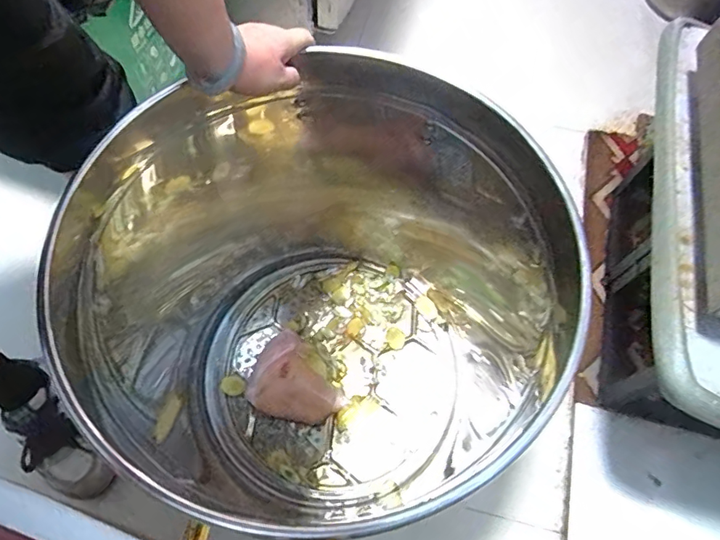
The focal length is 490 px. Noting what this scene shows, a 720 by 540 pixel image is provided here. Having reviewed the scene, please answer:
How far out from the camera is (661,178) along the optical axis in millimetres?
798

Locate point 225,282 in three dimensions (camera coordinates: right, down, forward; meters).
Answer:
(-0.251, 0.024, 0.923)

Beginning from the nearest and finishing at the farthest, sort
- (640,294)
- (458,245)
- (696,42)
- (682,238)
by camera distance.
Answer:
(682,238), (696,42), (640,294), (458,245)

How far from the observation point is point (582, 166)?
1029 mm

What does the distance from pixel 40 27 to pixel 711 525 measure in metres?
1.069

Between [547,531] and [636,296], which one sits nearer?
[547,531]

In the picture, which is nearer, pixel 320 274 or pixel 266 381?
pixel 266 381

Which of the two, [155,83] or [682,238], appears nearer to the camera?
[682,238]

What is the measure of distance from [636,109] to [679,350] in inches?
26.73

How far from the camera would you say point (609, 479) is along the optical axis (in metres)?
0.798

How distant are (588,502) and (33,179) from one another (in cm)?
119.0

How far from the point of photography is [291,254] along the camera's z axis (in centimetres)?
95.2

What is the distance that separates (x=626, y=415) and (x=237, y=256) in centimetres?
74.2

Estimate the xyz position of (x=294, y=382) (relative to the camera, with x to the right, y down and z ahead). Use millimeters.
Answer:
(-102, 177, 776)

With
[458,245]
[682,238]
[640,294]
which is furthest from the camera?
[458,245]

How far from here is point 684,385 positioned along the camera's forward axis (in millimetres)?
499

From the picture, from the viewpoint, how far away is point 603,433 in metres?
0.813

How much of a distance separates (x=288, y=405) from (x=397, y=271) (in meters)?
0.306

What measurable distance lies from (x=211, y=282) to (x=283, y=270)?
0.137 m

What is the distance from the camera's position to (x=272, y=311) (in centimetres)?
88.3

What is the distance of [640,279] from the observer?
83.1 centimetres

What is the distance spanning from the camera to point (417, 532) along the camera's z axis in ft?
2.590

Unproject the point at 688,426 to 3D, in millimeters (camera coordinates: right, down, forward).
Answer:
(535, 255, 805)
